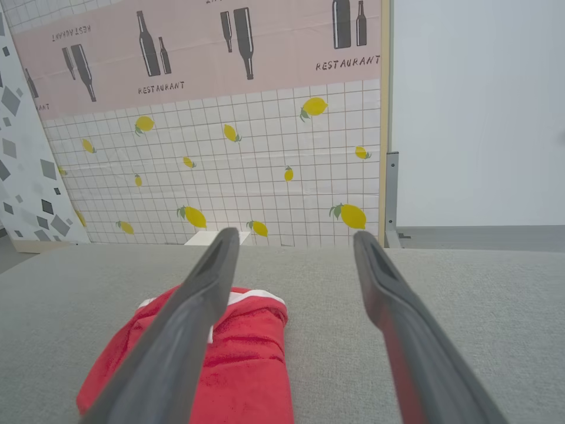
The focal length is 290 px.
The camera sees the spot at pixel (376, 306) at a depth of 3.3 inches.
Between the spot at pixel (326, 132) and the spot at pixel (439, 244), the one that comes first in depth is the spot at pixel (326, 132).
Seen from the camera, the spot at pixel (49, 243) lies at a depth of 54.1 inches.
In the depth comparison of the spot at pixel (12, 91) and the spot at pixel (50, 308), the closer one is the spot at pixel (50, 308).
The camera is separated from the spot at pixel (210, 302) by 3.2 inches.
